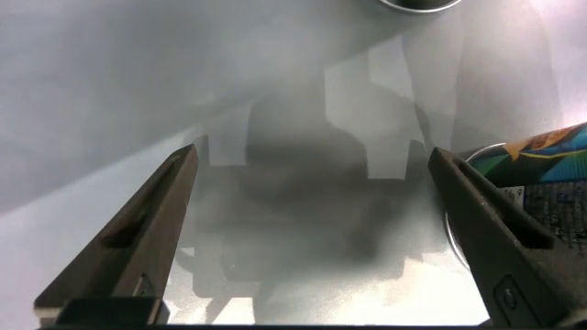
1. I want to know how far the point at (230, 170) is from the camera.
about 12.8 centimeters
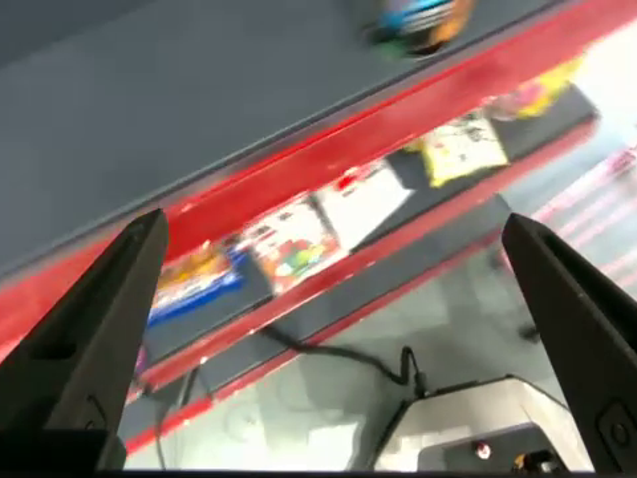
2. I want to know how far the point at (351, 340) is from the camera.
about 112.5 centimeters
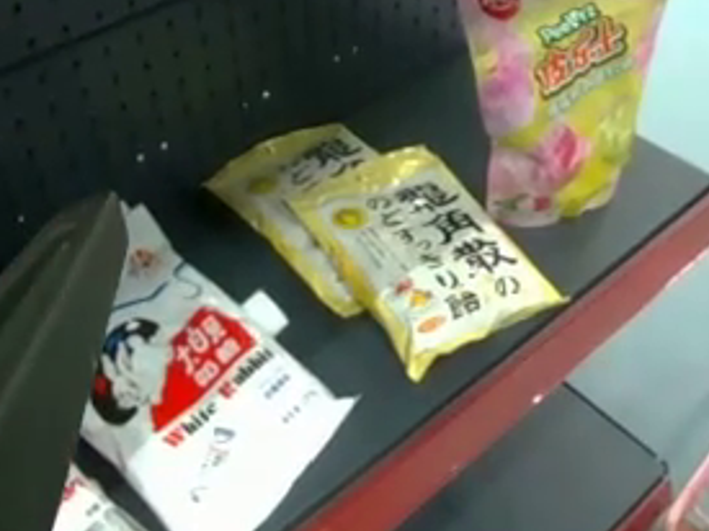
3. I want to know how far the point at (687, 390) is from the camera.
about 112.1 centimeters
